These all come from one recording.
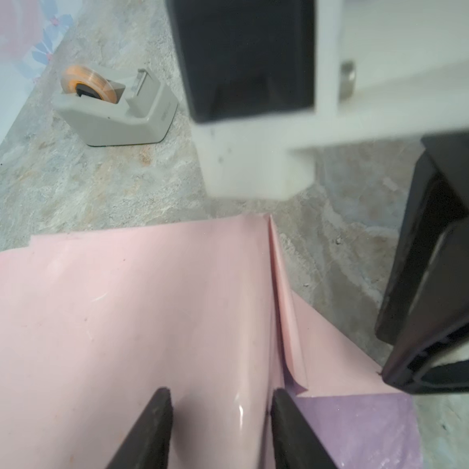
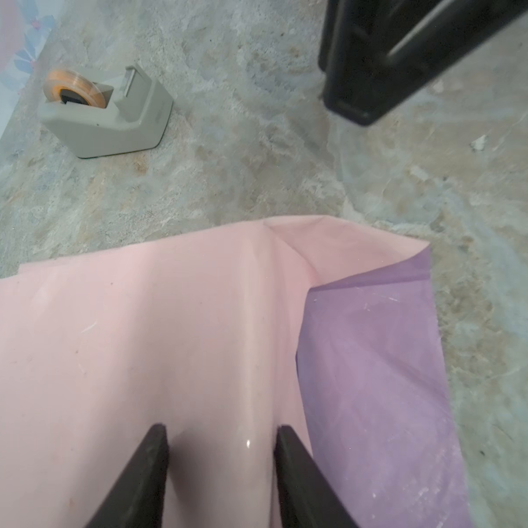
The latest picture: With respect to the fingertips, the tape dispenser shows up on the left side of the frame.
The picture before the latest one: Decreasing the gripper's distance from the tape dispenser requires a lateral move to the left.
